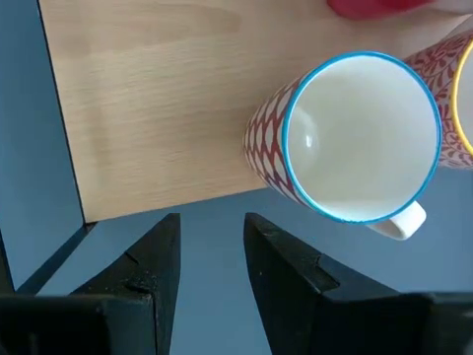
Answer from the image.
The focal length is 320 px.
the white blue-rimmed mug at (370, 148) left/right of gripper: Right.
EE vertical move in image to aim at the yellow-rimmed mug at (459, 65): Up.
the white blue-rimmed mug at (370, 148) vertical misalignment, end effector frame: Up 9 millimetres.
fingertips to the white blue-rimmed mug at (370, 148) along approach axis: 73 millimetres.
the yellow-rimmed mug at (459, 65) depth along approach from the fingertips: 71 millimetres.
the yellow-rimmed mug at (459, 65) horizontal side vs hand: Right.
